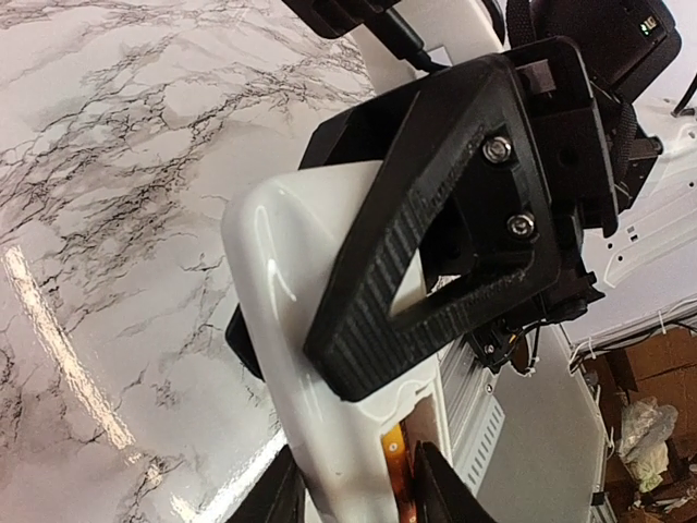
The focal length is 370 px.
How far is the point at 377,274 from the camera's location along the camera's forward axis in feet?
0.206

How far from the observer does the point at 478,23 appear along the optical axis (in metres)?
0.094

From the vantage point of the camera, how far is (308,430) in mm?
69

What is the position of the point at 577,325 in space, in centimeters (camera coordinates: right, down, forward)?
(43.2, 10.8, 62.0)

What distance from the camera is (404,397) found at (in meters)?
0.081

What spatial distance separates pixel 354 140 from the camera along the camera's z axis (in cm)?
9.9

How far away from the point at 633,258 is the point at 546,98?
0.339 metres

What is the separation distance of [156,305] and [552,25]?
0.255 metres

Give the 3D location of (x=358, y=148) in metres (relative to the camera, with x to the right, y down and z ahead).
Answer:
(0.001, -0.034, 0.100)

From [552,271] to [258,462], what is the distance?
199mm

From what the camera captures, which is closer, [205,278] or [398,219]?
[398,219]

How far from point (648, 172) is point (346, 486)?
23.1cm

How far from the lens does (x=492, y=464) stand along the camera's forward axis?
34.9 cm

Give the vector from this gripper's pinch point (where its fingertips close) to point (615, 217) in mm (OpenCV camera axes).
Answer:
(82, -70, 4)

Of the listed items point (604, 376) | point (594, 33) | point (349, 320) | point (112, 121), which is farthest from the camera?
point (604, 376)

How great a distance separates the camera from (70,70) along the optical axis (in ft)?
0.669

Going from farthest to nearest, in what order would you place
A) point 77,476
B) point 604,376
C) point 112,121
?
point 604,376
point 112,121
point 77,476

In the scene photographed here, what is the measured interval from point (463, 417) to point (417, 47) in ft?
1.128

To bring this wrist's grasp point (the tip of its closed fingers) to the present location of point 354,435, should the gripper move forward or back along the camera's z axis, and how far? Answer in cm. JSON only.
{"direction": "back", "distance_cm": 2.0}

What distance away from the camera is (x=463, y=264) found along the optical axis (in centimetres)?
10.6

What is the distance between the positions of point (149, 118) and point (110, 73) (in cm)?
6.1

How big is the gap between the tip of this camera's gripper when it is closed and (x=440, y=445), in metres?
0.024

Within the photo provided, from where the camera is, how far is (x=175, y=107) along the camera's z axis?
26.4 cm

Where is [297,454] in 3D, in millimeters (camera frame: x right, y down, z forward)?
(-13, 41, 74)

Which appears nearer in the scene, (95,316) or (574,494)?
(95,316)

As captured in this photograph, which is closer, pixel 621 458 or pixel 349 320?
pixel 349 320

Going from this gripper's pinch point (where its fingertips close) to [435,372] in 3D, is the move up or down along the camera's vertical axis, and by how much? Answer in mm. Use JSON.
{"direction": "up", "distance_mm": 27}
